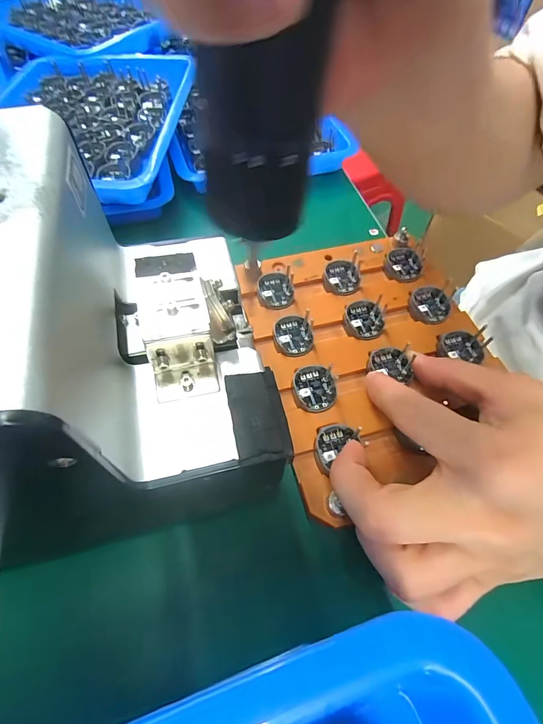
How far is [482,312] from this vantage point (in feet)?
1.27

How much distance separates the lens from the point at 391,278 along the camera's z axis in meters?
0.27

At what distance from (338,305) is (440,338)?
71 millimetres

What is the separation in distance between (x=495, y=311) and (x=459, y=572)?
1.019 feet

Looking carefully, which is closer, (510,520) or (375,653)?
(375,653)

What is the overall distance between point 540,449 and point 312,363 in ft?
0.40

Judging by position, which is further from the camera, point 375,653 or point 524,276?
point 524,276

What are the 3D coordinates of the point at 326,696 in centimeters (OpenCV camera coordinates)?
(1.4, 8.3, 9.1)

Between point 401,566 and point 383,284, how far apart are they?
18.9 centimetres

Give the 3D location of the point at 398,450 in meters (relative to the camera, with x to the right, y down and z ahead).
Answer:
(0.071, 0.050, 0.206)

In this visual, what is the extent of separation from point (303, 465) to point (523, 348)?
0.802 ft

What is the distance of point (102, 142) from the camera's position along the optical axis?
1.002 ft

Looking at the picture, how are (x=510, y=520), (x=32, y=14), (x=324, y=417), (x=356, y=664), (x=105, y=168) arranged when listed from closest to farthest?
(x=356, y=664)
(x=510, y=520)
(x=324, y=417)
(x=105, y=168)
(x=32, y=14)

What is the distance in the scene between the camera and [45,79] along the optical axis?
36.2cm

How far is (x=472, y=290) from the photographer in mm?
440

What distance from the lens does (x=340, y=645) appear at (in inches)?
4.09

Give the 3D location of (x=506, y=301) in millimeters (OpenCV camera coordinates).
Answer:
(244, -64, 383)

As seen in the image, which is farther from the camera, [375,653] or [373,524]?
[373,524]

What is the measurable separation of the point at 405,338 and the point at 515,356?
0.14 meters

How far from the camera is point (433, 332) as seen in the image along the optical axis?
24.9 centimetres

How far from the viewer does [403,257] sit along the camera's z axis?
0.28 m

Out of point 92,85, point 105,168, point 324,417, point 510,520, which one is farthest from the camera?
point 92,85

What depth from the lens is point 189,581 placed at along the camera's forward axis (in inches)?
7.50
